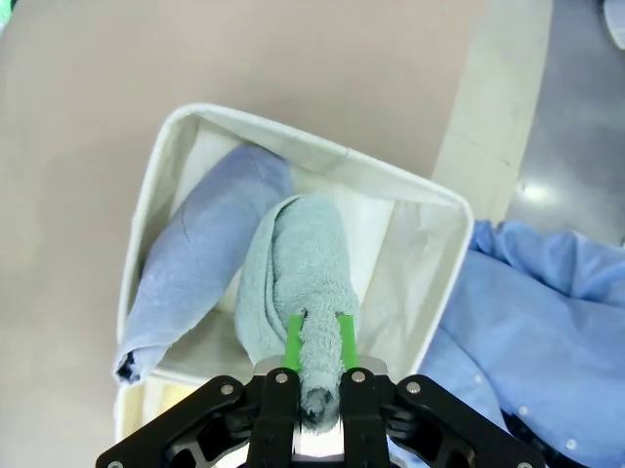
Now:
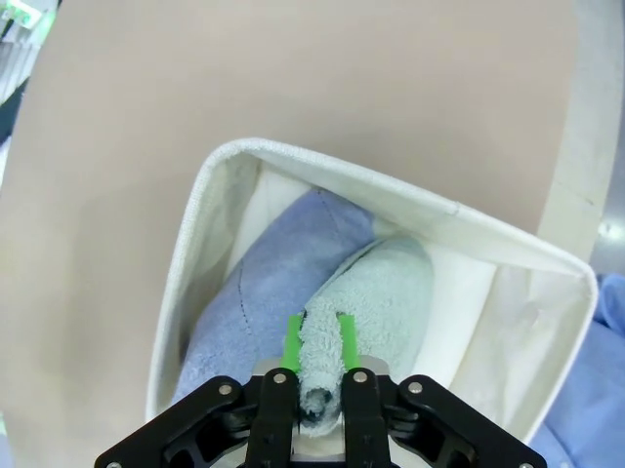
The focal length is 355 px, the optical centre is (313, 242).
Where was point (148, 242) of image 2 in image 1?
[103, 193]
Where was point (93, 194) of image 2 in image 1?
[54, 154]
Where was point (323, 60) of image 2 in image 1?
[251, 37]
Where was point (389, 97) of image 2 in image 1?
[304, 67]
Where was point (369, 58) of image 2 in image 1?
[289, 35]
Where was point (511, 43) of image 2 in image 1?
[415, 22]
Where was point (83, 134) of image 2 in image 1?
[44, 102]
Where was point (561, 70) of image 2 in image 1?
[460, 45]
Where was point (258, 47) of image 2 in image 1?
[197, 26]
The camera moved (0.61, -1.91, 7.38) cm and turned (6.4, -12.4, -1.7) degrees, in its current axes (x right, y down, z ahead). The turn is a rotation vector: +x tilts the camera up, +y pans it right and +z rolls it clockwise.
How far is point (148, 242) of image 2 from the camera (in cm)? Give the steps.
Match in image 1: (103, 193)
Lens distortion: too large to triangulate
Depth ~ 31.5 cm
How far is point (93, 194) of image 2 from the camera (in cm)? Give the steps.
Match in image 1: (54, 154)
Lens distortion: too large to triangulate
Depth ~ 30.6 cm
